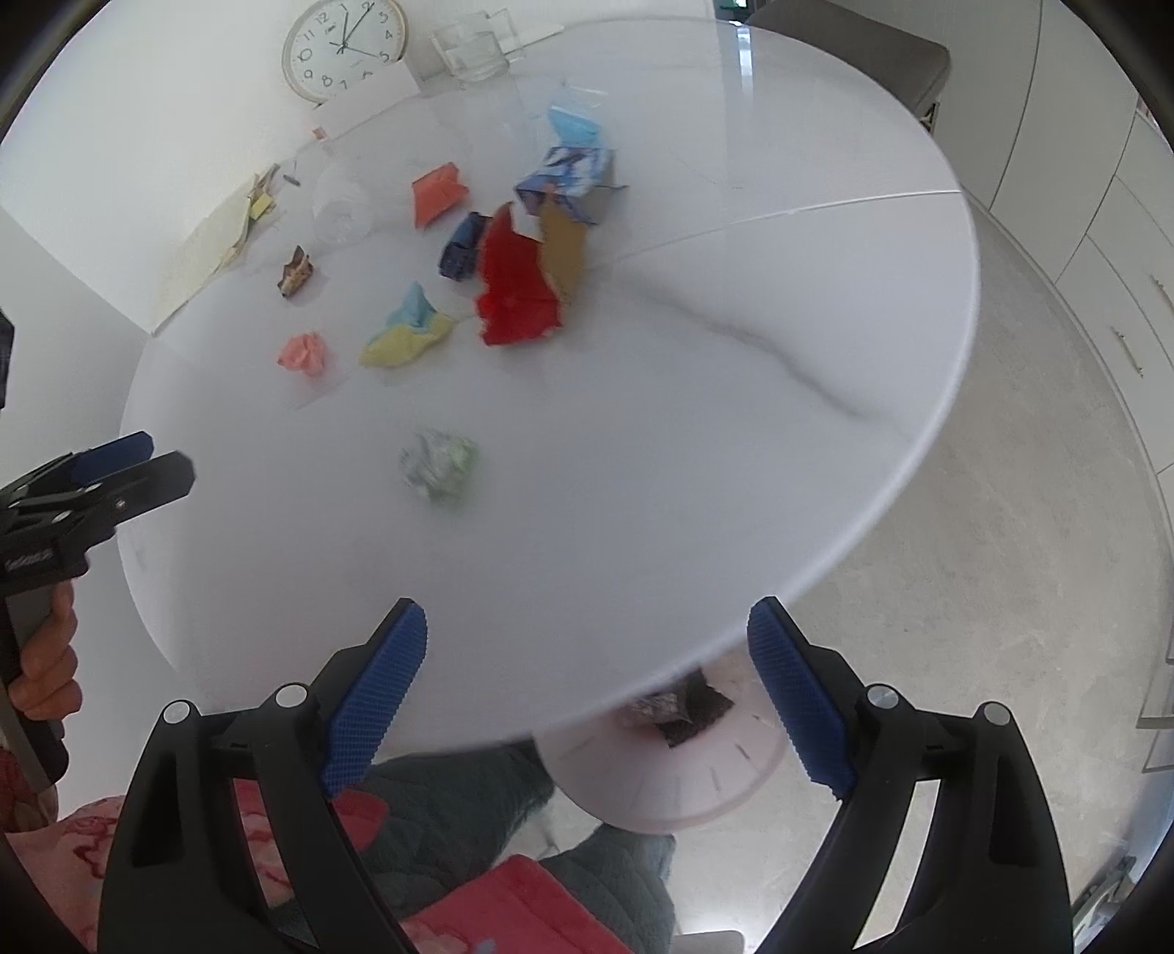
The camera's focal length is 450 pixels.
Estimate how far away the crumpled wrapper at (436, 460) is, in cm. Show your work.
Real size: about 3.5 cm
Edge pixels: (424, 496), (446, 433)
Size in pixels = sqrt((446 - 424)^2 + (496 - 433)^2) = 67 px
Depth = focal length * real size / size in pixels = 450 * 3.5 / 67 = 23.5 cm
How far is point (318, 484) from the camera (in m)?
0.26
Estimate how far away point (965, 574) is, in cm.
74.2
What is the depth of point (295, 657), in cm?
22.3
